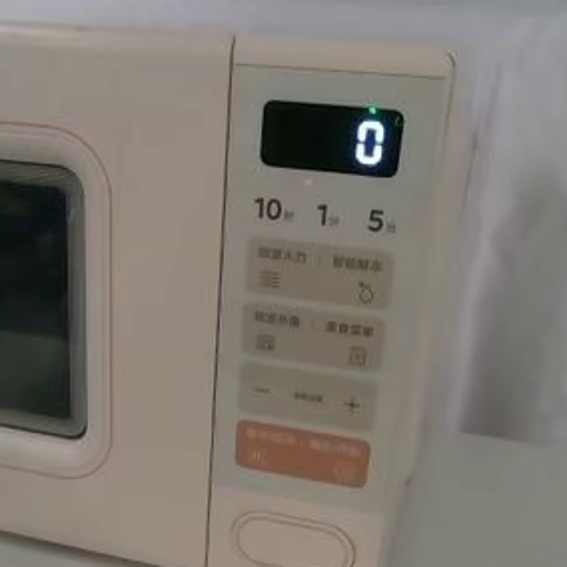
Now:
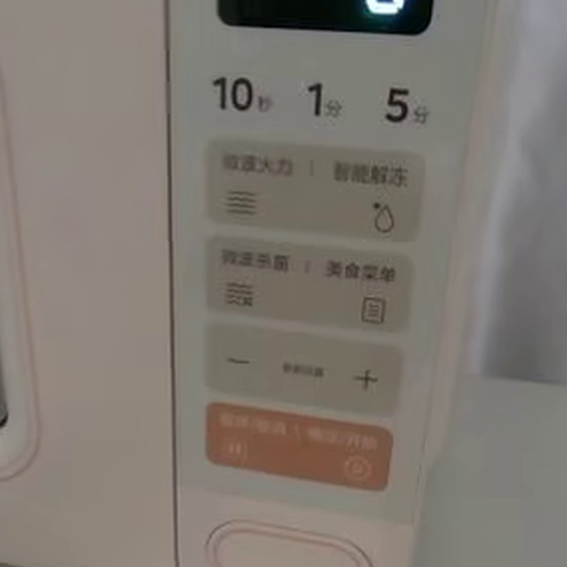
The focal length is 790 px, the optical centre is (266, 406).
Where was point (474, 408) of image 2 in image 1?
[446, 455]
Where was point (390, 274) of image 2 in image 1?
[369, 331]
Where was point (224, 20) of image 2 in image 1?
[264, 162]
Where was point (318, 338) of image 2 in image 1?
[319, 375]
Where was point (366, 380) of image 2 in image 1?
[352, 405]
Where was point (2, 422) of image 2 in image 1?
[82, 433]
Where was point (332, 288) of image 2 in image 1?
[329, 340]
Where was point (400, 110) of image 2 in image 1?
[377, 224]
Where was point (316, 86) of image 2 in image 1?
[323, 206]
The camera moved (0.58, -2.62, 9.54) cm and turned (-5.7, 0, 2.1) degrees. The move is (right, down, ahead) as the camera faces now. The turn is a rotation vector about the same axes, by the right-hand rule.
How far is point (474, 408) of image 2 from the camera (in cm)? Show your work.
In image 1: (446, 455)
Lens distortion: small
Without the rotation = (446, 455) rotated by (5.7, 0, -2.1) degrees = (446, 370)
Shift in y = 370 - 408 = -38 px
Pixels from centre = 370 - 406 = -36 px
Depth = (focal length × move down - pixels from centre × move ahead) / shift = (790 × (-2.62) - (-36) × 9.54) / (-38) = (-2069.8 - (-343.44)) / (-38) = -1726.36 / (-38) = 45.4 cm
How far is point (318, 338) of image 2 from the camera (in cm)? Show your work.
In image 1: (319, 375)
Lens distortion: small
Without the rotation = (319, 375) rotated by (5.7, 0, -2.1) degrees = (317, 294)
Shift in y = 294 - 338 = -44 px
Pixels from centre = 294 - 406 = -112 px
Depth = (focal length × move down - pixels from centre × move ahead) / shift = (790 × (-2.62) - (-112) × 9.54) / (-44) = (-2069.8 - (-1068.48)) / (-44) = -1001.32 / (-44) = 22.8 cm
